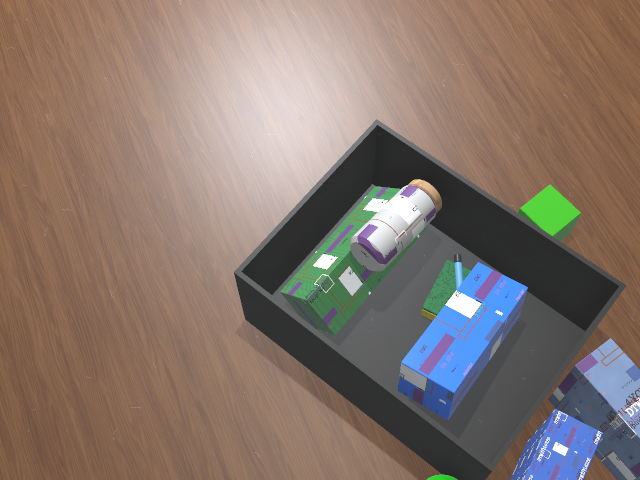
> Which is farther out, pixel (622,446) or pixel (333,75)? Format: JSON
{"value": "pixel (333,75)"}
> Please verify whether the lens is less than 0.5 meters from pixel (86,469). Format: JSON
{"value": false}
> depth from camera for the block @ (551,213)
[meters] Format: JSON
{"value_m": 1.3}
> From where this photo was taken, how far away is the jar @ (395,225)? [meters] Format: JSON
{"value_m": 1.2}
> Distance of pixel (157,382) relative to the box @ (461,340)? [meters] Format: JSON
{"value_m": 0.4}
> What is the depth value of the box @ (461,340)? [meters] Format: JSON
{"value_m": 1.1}
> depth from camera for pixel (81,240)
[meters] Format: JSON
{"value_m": 1.4}
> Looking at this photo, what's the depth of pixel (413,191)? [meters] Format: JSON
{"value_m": 1.2}
